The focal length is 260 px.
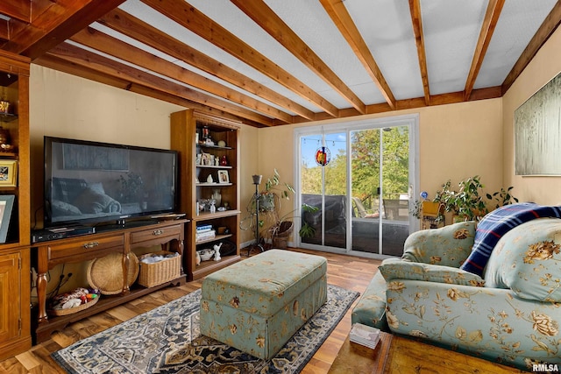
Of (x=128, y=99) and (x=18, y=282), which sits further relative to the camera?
(x=128, y=99)

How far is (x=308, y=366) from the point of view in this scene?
176 cm

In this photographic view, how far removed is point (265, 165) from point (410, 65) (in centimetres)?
307

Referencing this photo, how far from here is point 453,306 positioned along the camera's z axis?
121 centimetres

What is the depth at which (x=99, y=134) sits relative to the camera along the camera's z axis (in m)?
2.78

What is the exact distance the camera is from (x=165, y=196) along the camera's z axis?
3117 millimetres

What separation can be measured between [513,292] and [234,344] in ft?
5.53

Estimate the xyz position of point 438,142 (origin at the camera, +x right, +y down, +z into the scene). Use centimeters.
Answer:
(218, -62, 364)

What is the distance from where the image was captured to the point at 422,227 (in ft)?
12.1

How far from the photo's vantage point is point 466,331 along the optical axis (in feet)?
3.87

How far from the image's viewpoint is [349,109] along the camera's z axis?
4230mm

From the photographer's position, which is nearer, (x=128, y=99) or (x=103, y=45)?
(x=103, y=45)

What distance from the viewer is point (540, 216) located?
1.45 metres

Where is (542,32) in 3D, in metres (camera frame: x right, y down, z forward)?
(1.96, -1.15, 1.97)

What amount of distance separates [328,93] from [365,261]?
98.9 inches

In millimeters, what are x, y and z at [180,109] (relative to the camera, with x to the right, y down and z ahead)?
(-1368, -1052, 3596)

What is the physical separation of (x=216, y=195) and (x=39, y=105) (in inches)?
89.5

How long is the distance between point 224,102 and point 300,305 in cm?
292

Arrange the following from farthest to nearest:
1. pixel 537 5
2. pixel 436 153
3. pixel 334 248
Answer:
pixel 334 248, pixel 436 153, pixel 537 5

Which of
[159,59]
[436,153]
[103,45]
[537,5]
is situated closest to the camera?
[537,5]

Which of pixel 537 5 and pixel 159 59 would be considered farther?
pixel 159 59

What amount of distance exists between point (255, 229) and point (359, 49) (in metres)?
3.69

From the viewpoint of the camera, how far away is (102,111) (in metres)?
2.79
